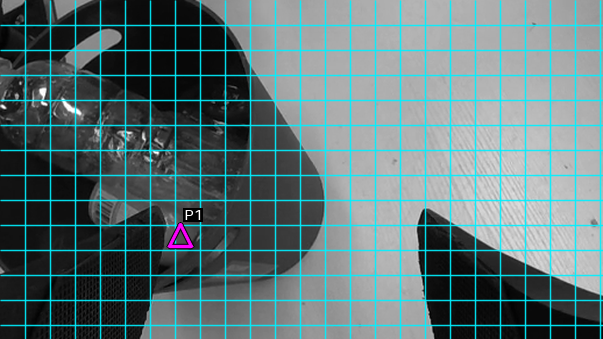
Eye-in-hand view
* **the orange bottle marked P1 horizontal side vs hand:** left
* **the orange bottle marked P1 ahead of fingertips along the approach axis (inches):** 3.5
